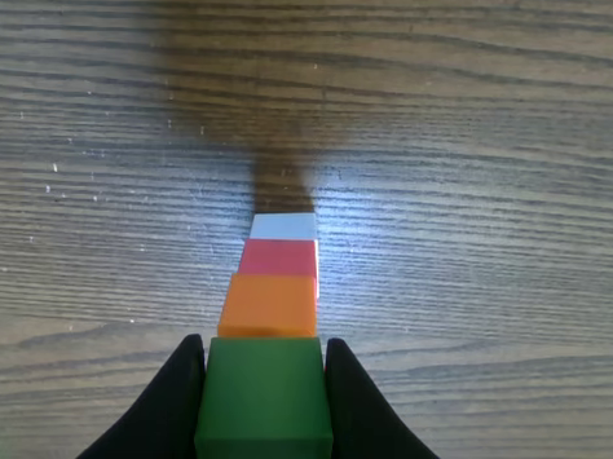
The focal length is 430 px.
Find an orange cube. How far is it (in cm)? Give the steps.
Position in the image: (268, 309)
Endpoints: (224, 305), (314, 305)
Size in the image = 314 - 224 = 90 px
Physical size ≈ 2.3 cm
Depth = focal length * physical size / size in the image = 430 * 2.3 / 90 = 11.0 cm
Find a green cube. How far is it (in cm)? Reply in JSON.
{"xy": [263, 413], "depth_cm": 7.4}
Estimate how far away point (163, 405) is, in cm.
6.6
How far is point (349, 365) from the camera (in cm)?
7.7
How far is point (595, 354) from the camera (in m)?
0.200
